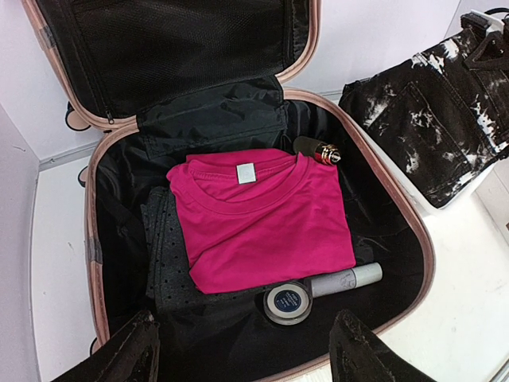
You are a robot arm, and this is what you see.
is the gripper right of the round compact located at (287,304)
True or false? False.
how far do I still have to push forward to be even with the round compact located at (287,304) 16.8 cm.
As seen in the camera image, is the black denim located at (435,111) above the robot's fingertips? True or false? True.
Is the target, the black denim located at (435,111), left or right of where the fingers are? Right.
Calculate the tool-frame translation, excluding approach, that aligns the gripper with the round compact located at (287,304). 5.2 cm to the right, 18.9 cm down.
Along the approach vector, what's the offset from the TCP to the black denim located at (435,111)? 25.2 cm.
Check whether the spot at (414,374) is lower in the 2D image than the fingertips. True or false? True.
